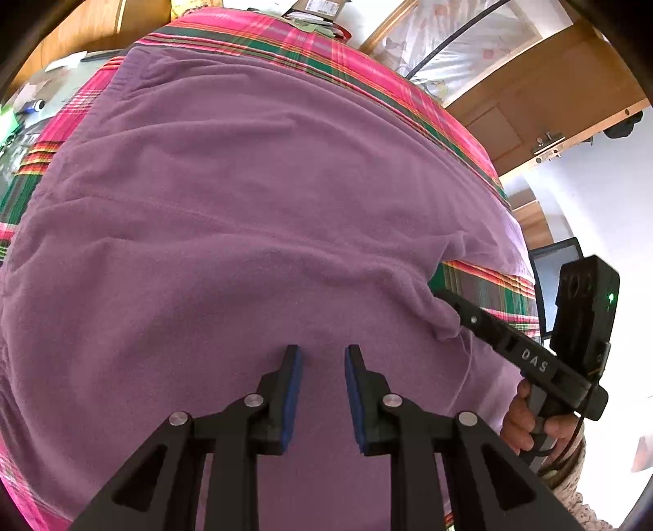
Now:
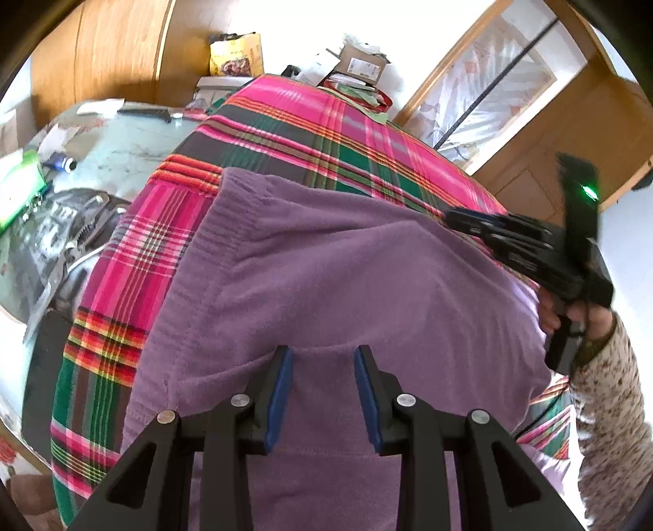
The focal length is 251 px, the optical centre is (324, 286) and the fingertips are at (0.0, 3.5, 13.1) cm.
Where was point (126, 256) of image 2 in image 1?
[69, 110]
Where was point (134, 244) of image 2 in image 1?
[76, 103]
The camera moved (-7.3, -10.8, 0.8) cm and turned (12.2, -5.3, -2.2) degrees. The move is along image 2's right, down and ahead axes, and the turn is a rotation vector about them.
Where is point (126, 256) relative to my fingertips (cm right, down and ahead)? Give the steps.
Match in image 1: (69, 110)
Lens distortion: too large to triangulate
Depth by eye ~ 11.1 cm
Right of the camera ~ -11.4 cm
Down from the camera ~ -1.8 cm
Offset = (right, down, depth) - fingertips = (-11.4, -1.8, 11.1) - (0.0, 3.5, 13.1) = (-11.4, -5.3, -2.0) cm
Between the fingers? no
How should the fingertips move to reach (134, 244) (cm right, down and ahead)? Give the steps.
Match in image 1: (76, 103)
Lens distortion: too large to triangulate
Depth by eye ~ 11.6 cm
Right of the camera ~ -11.2 cm
Down from the camera ~ -2.5 cm
Offset = (right, down, depth) - fingertips = (-11.2, -2.5, 11.6) - (0.0, 3.5, 13.1) = (-11.2, -6.0, -1.5) cm
Between the fingers? no
